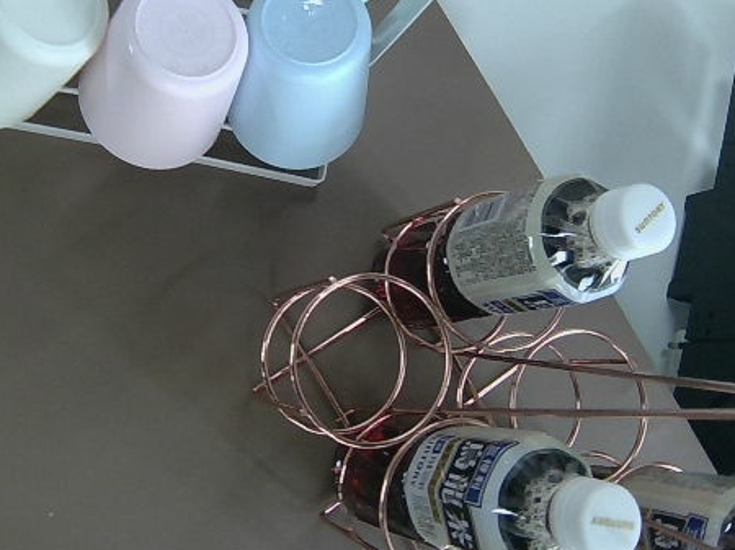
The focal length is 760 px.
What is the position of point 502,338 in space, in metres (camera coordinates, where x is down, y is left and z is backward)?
(0.045, -0.095, -0.548)

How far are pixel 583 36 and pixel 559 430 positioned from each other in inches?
14.79

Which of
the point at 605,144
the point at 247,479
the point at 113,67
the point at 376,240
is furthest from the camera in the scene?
the point at 605,144

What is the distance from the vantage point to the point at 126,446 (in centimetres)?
45.8

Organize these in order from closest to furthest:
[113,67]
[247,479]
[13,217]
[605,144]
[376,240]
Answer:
[113,67], [13,217], [247,479], [376,240], [605,144]

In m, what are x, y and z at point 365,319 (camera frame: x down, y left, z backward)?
(0.030, 0.002, -0.517)

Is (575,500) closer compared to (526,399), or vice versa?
(575,500)

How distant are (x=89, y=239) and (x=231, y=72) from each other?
176 mm

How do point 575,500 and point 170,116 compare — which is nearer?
point 575,500

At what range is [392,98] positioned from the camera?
540mm

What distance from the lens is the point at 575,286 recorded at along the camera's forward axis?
1.230 ft

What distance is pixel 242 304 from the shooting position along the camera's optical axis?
0.49m

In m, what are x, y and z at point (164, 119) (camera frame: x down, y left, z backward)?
(-0.076, 0.099, -0.362)

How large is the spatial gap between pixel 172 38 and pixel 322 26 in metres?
0.07

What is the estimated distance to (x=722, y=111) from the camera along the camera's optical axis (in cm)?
75.8

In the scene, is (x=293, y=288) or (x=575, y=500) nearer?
(x=575, y=500)

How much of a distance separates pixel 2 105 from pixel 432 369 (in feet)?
1.05

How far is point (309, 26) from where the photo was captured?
35.5 centimetres

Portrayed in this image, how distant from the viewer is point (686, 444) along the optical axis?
588mm

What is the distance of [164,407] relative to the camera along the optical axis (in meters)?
0.47

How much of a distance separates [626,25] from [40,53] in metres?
0.58

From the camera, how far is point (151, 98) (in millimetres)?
351

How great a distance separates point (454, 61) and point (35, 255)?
32.2 cm
